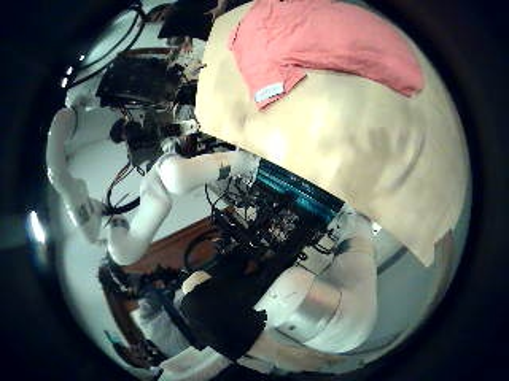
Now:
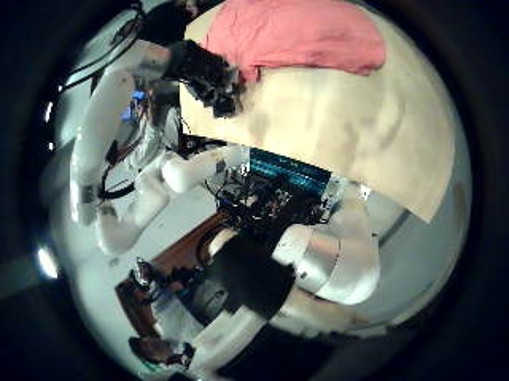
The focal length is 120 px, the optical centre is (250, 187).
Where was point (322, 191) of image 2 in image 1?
[330, 219]
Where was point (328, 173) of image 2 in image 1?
[340, 202]
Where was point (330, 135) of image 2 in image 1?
[352, 162]
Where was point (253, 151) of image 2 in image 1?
[263, 162]
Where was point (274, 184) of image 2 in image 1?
[279, 203]
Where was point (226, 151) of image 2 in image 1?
[233, 157]
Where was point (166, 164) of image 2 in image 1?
[165, 161]
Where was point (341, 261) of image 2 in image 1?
[338, 315]
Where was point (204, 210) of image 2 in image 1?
[202, 209]
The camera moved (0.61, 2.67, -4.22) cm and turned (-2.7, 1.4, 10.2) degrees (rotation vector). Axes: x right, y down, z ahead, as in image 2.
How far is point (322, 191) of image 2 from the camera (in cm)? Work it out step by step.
Match in image 1: (330, 219)
Lens distortion: too large to triangulate
Depth by eye: about 38.1 cm
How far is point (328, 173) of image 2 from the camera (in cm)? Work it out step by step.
Match in image 1: (340, 202)
Lens distortion: too large to triangulate
Depth by eye: about 34.5 cm
